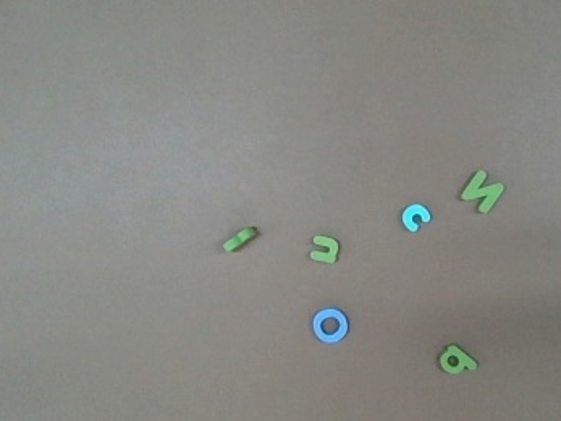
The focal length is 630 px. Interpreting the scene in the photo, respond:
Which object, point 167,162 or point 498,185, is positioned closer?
point 498,185

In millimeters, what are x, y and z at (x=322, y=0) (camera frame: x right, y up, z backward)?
(40, 194, -589)

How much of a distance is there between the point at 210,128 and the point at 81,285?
0.197m

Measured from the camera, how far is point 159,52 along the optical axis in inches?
23.96

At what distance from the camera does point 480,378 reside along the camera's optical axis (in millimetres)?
584

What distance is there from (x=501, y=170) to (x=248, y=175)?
0.787 feet

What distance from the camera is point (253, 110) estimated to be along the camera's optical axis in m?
0.600

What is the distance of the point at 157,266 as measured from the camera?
0.616 m

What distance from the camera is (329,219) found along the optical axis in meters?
0.595

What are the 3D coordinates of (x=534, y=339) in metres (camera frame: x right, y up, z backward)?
(0.244, -0.124, -0.576)

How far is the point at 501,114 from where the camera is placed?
0.573 meters

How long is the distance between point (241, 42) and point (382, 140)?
0.524 ft

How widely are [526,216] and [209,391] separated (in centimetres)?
34.9

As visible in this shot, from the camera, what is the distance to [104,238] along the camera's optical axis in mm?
621

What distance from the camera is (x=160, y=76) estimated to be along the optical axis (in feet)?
1.999

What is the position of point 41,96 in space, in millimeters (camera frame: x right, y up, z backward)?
(-225, 107, -624)

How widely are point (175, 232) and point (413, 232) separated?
0.744 ft

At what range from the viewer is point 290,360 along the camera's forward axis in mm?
605

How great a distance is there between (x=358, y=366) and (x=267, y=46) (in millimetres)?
316
